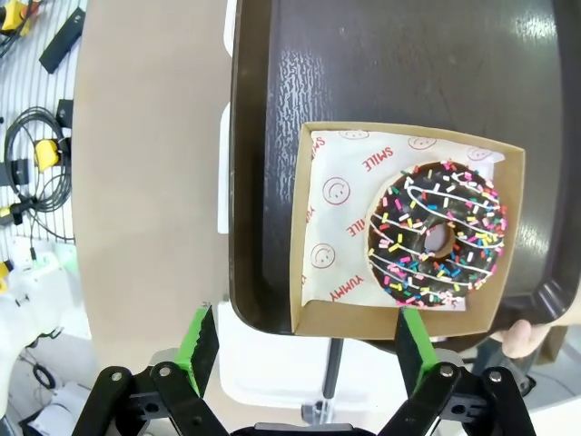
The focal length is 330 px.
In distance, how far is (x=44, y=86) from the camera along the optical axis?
532 millimetres

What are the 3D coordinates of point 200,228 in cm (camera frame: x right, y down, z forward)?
(-12.4, 0.4, 43.9)

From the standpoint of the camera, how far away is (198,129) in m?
0.409

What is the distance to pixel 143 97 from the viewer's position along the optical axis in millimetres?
400

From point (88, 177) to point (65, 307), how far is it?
353mm

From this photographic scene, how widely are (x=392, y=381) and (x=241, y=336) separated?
25.4 cm

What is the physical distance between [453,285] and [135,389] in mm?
173

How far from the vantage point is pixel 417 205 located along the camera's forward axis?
0.167 m

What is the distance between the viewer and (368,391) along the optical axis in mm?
480

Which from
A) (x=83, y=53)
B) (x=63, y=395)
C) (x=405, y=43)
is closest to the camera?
(x=405, y=43)

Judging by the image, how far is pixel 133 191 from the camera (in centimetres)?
43.1

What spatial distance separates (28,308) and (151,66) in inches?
19.73

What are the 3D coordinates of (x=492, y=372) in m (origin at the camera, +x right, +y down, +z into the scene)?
(0.066, 0.049, 0.087)

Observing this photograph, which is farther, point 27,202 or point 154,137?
point 27,202

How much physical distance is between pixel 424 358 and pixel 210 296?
399mm

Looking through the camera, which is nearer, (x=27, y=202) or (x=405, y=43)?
(x=405, y=43)

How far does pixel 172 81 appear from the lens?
0.395 m

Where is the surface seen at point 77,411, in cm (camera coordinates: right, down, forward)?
(-128.3, 111.3, 145.4)

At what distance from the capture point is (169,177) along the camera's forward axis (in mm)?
425

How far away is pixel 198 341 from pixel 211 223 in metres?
0.328

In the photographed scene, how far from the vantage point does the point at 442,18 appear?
0.200 meters

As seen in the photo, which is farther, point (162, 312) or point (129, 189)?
point (162, 312)

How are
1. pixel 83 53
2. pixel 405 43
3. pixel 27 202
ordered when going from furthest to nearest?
pixel 27 202 > pixel 83 53 > pixel 405 43
